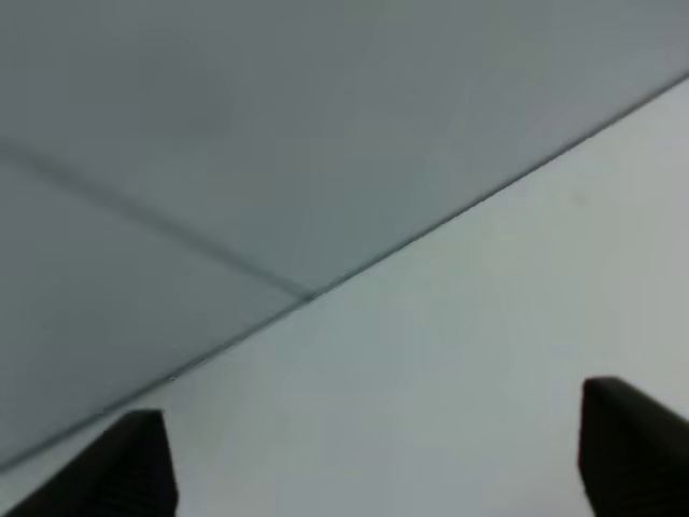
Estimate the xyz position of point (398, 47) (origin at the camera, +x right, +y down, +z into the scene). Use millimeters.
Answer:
(23, -101, 308)

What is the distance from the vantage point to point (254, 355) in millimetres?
470

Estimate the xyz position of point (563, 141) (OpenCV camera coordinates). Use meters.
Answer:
(0.152, -0.086, 0.467)

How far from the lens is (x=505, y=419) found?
42.3 cm

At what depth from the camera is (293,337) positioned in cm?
46.7

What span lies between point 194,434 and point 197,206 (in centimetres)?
20.5

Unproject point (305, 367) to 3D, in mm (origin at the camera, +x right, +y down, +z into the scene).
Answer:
(-32, 74, 460)

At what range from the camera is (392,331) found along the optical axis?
0.453 meters

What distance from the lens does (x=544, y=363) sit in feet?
1.404

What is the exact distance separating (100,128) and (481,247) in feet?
0.904

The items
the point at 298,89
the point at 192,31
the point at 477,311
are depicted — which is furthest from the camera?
the point at 477,311

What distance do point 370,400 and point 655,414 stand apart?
1.167 feet

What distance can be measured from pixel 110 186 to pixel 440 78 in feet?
0.569

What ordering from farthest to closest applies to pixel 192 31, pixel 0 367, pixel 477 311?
pixel 477 311 → pixel 0 367 → pixel 192 31

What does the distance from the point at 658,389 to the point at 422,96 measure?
23.6cm

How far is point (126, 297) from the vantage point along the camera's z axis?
370 mm

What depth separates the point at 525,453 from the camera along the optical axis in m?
0.415

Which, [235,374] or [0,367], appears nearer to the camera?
[0,367]

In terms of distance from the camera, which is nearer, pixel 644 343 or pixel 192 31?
pixel 192 31

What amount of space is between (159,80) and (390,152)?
15.5cm

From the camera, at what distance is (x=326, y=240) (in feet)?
1.393

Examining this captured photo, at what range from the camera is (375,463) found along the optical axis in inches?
17.08
